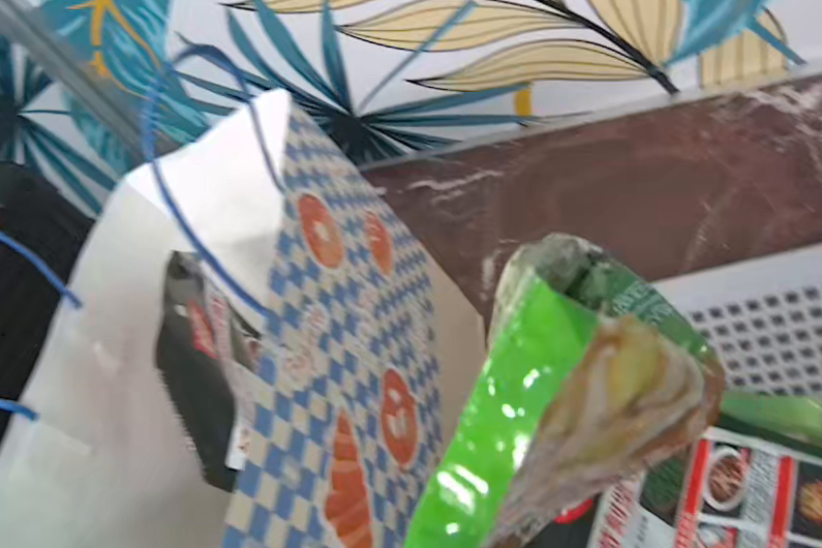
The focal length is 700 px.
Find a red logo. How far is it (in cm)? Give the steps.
Location: (320, 229)
Edges: (302, 194), (337, 266)
Apparent span = √((337 - 302)² + (266 - 194)²) = 80 px
True span ≈ 4.2 cm
Distance from the camera = focal length · true span / apparent span = 700 · 4.2 / 80 = 36.8 cm
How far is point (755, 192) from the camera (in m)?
0.562
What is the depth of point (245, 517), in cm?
26.9
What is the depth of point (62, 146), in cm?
88.4
